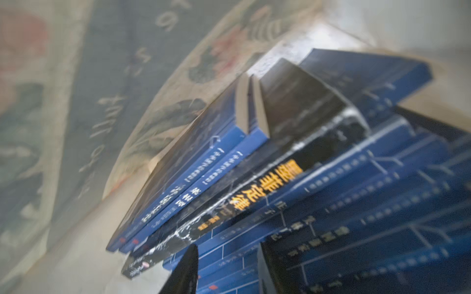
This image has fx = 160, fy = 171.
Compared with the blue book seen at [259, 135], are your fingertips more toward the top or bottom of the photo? bottom
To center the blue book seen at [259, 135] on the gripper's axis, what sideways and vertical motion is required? 1.3 cm right / 6.1 cm up
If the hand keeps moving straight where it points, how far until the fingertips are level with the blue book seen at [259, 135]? 0.7 cm
